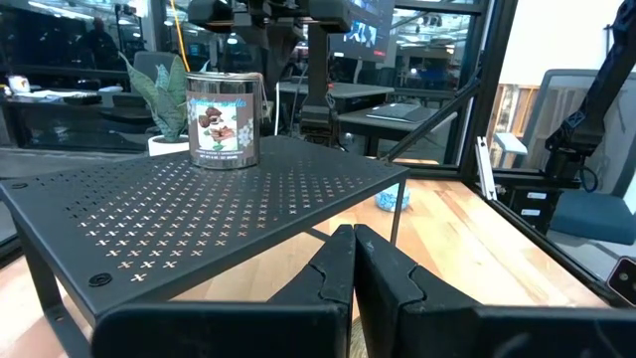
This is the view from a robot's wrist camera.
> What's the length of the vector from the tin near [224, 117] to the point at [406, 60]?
roughly 330.4 cm
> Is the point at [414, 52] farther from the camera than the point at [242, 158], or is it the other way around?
the point at [414, 52]
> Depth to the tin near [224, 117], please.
roughly 32.3 cm
